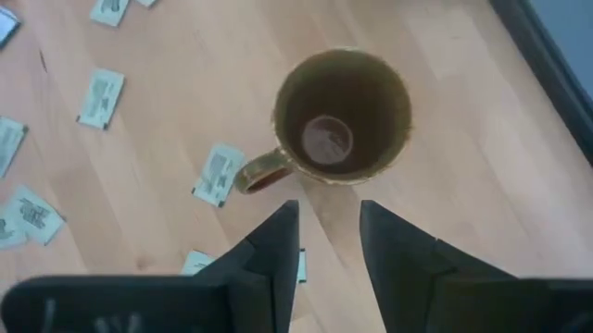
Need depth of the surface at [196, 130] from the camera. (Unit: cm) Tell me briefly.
32.2 centimetres, roughly.
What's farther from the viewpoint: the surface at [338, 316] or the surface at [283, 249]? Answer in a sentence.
The farther one is the surface at [338, 316].
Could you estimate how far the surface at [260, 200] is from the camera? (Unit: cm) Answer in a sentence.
It's 31.4 centimetres away.
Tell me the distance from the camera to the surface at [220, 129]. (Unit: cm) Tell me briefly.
32.3 centimetres.
